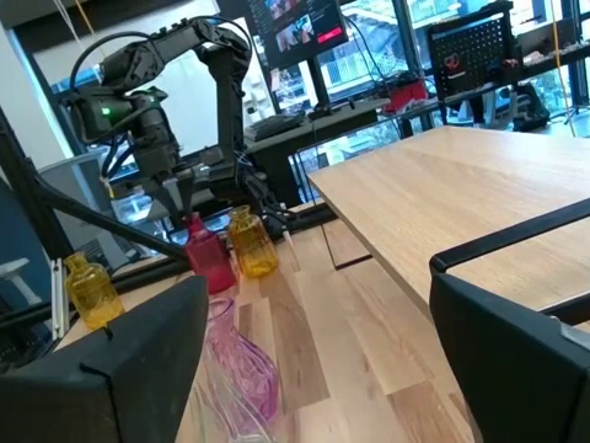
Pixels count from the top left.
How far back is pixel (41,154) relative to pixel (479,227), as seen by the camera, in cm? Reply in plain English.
Something like 294 centimetres.

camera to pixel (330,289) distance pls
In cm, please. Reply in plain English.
That's 53 centimetres.

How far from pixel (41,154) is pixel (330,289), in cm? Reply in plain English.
Roughly 344 centimetres in a straight line.

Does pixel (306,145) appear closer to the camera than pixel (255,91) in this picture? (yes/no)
yes

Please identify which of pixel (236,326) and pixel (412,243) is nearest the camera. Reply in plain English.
Pretty sure it's pixel (412,243).

